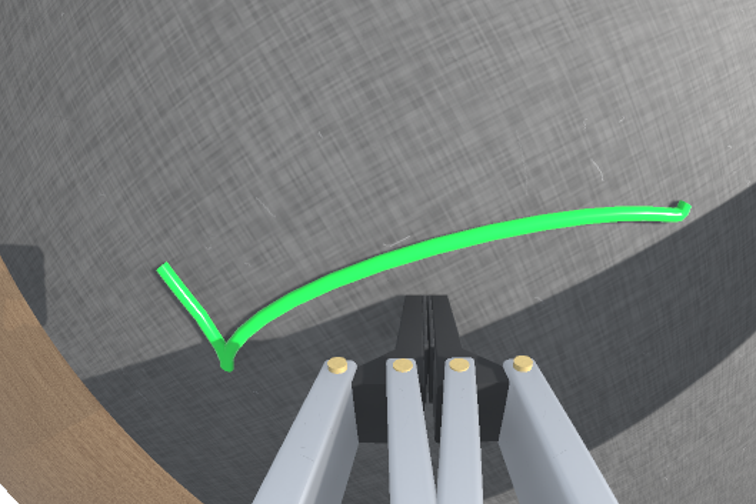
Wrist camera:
**Question:** What lateral and vertical jog brings the TCP onto the line toward point (726, 180)?
[a] 11.8 cm left, 5.1 cm down
[b] 11.8 cm right, 5.1 cm down
[c] 11.8 cm left, 5.1 cm up
[d] 11.8 cm right, 5.1 cm up
**Answer:** d

**Question:** How much should the hand move in the plane normal to the approach direction to point right at point (693, 437)?
[a] 15.9 cm left, 9.5 cm up
[b] 15.9 cm right, 9.5 cm down
[c] 15.9 cm left, 9.5 cm down
[d] 15.9 cm right, 9.5 cm up
**Answer:** b

**Question:** Which way is point (595, 143) from the fingertips, left or right, and how far?
[a] 5.3 cm left
[b] 5.3 cm right
**Answer:** b

**Question:** Camera-to-point (726, 180) range?
[a] 6.5 cm
[b] 11.7 cm
[c] 3.6 cm
[d] 2.0 cm
**Answer:** b

